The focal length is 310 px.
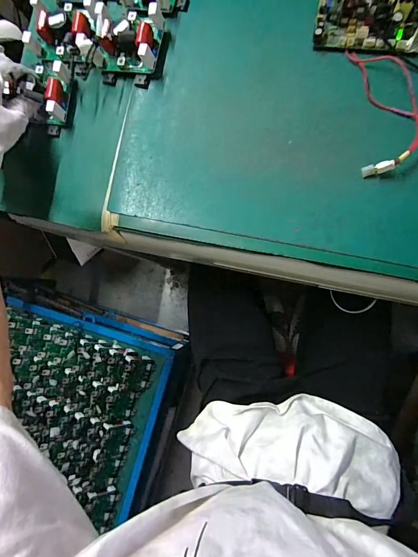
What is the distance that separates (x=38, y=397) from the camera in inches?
33.37

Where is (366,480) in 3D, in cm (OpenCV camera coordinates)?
(23.4, 29.9, 45.3)

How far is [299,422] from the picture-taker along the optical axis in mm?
474

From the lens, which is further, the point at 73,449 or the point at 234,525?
the point at 73,449

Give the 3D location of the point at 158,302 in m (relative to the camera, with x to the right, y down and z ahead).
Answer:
(-0.201, 0.092, 1.245)

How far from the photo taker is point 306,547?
27.2 centimetres

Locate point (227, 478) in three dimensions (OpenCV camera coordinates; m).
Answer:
(0.029, 0.301, 0.471)

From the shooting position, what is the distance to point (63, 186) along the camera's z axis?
1.397 ft

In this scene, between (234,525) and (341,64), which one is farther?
(341,64)

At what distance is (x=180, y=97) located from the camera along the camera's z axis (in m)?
0.40

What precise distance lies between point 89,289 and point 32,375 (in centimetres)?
49.4

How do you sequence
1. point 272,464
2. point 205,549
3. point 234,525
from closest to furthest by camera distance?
point 205,549 < point 234,525 < point 272,464

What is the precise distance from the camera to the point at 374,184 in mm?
350

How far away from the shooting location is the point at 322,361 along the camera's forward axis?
0.58 metres

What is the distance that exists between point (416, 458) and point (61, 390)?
0.97m

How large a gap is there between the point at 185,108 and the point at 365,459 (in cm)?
56.9

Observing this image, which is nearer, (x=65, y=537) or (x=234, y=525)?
(x=65, y=537)

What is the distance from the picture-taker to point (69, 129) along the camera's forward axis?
42.5cm

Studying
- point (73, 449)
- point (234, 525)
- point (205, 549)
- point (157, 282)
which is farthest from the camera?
point (157, 282)

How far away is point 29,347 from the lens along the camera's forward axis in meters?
0.86

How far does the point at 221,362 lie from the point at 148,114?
0.42 metres

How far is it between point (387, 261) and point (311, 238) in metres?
0.09

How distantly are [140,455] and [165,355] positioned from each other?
27.4 cm
